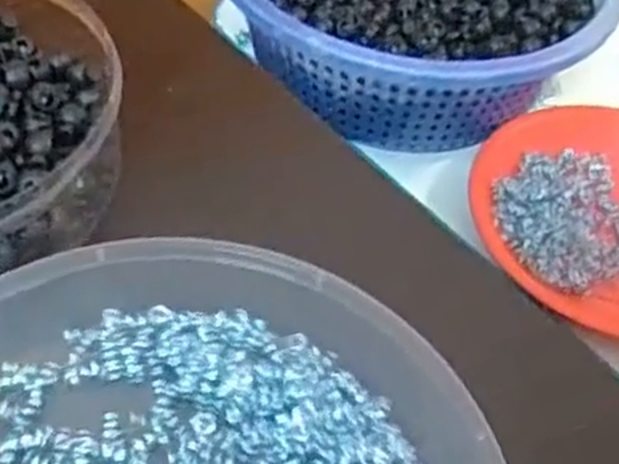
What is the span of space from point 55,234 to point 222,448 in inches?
4.91

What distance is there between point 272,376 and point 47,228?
118mm

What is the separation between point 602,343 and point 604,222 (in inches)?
3.83

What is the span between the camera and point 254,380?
0.363 m

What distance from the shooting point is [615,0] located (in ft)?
1.963

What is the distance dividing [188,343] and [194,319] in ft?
0.039

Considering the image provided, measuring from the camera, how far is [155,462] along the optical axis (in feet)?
1.118

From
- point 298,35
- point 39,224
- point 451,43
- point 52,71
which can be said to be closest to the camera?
point 39,224

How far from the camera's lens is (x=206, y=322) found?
37.9cm

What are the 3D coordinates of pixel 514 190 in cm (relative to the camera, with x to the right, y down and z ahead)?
(13.2, -2.7, 58.3)

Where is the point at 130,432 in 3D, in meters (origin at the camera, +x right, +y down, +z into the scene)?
(-0.068, 0.076, 0.347)

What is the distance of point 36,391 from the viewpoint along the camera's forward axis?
1.161ft

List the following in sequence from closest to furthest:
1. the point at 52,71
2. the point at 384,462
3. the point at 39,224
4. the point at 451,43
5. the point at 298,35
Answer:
the point at 384,462, the point at 39,224, the point at 52,71, the point at 298,35, the point at 451,43

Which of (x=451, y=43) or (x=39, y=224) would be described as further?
(x=451, y=43)

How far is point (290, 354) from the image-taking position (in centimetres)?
37.3

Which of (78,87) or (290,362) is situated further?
(78,87)

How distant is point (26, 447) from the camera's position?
34.1 cm

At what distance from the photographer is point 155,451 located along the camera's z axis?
34.4 centimetres

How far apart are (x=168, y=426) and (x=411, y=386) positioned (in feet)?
0.312

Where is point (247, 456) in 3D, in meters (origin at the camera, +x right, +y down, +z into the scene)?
(-0.023, 0.085, 0.347)

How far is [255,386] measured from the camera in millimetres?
362

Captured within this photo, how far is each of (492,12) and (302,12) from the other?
0.416ft
